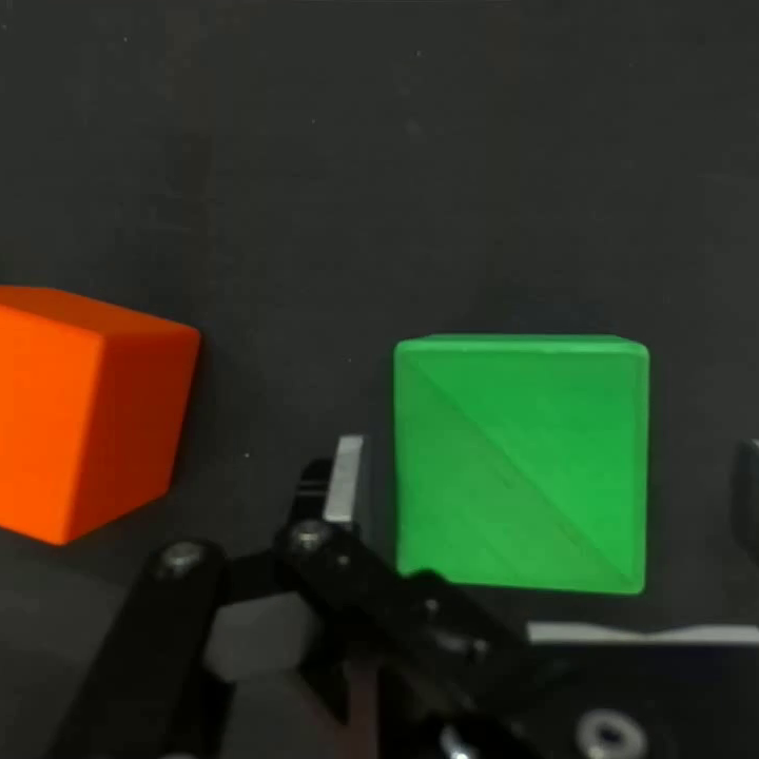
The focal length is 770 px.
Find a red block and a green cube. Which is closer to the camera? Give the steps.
Red block: at (45, 375), depth ≈ 17.5 cm
Green cube: at (519, 407), depth ≈ 15.5 cm
Depths: 15.5 < 17.5
Answer: green cube
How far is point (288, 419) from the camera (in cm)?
22.1
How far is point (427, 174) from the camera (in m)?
0.208
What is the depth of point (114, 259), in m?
0.226
